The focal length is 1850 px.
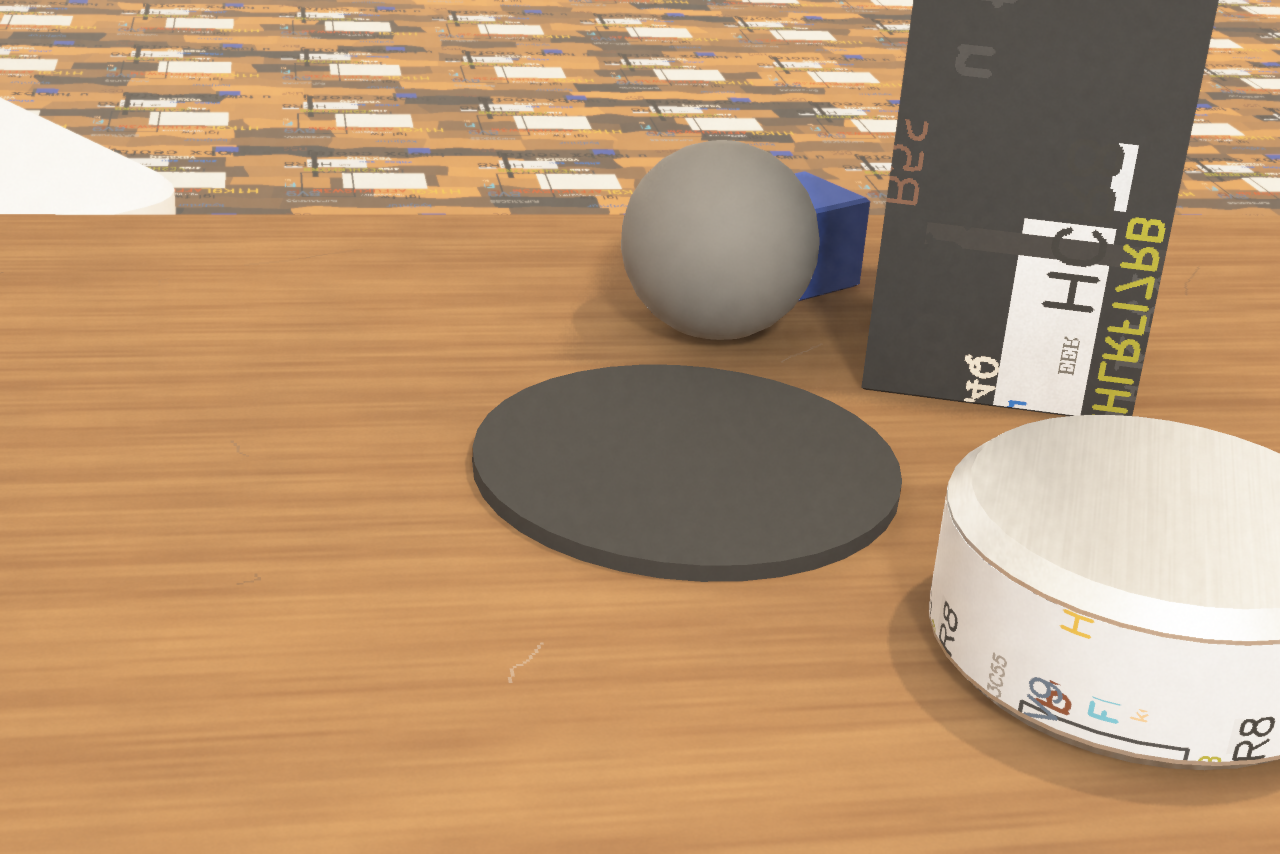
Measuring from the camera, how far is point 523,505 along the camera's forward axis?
0.405m

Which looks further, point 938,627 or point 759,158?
point 759,158

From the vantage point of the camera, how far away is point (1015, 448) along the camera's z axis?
37.7 centimetres

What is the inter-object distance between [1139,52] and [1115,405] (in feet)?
0.298

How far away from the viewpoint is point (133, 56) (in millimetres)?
3177

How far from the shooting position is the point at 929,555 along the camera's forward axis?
0.406m

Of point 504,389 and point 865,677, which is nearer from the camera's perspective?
point 865,677

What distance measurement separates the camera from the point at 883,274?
1.526ft

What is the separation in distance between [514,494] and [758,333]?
0.123 m

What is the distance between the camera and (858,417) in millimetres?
456

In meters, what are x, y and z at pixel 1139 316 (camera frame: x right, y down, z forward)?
(0.124, -0.027, 0.459)

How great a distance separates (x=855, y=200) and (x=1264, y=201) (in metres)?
2.544

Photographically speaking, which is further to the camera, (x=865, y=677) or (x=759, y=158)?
(x=759, y=158)

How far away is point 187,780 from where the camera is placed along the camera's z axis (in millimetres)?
319

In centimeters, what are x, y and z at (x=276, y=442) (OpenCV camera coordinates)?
(-8.5, 0.4, 43.2)

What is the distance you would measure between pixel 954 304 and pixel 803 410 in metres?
0.048

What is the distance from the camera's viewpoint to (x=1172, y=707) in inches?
13.02
